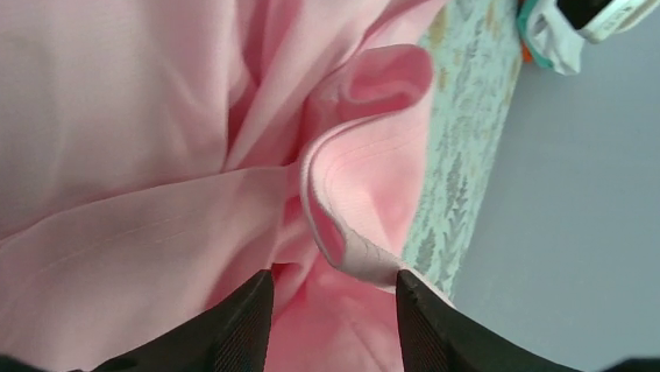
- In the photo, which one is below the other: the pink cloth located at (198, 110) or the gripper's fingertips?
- In the photo, the gripper's fingertips are below the pink cloth located at (198, 110).
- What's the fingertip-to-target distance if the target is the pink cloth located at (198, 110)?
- The gap is 7.2 centimeters.
